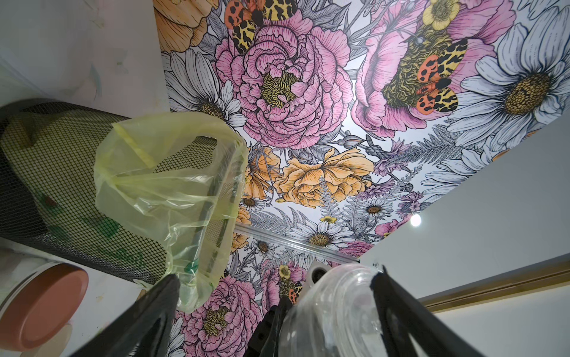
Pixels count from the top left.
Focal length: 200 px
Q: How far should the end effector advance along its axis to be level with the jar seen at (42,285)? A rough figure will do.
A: 8cm
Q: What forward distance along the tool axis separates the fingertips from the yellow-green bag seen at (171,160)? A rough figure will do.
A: 12cm
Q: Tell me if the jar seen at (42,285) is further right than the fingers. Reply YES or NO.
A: NO
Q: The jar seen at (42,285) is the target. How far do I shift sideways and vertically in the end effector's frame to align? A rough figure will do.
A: Left: 27cm, down: 12cm
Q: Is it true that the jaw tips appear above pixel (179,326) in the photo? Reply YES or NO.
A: YES
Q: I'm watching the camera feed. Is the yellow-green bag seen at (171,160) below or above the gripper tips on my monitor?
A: Above
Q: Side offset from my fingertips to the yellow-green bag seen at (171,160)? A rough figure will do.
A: Left: 11cm
